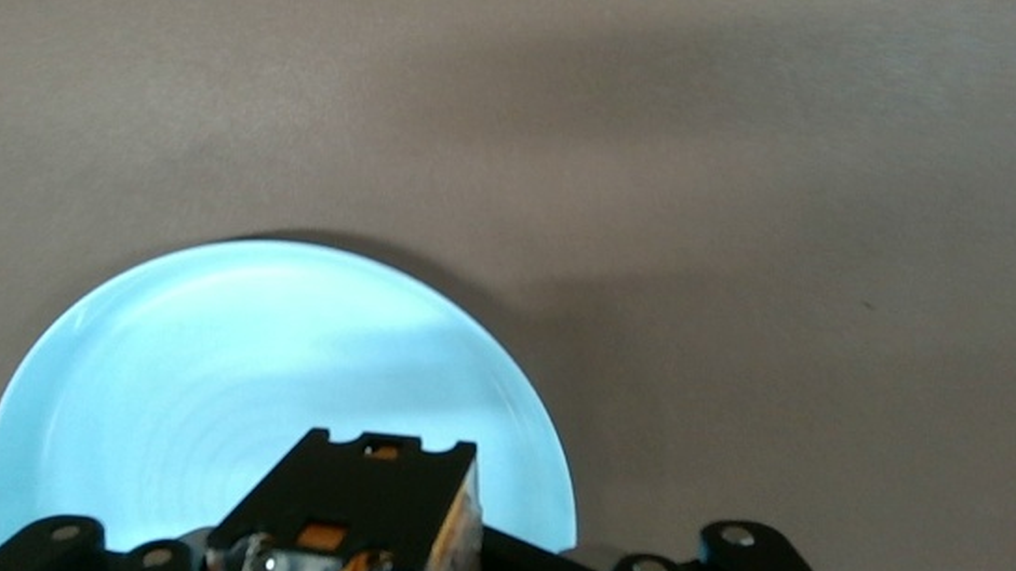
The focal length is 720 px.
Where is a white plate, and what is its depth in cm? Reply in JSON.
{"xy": [175, 384], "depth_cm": 22.0}
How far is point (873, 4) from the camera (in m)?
0.206
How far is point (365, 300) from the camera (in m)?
0.208
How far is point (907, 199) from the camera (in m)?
0.215
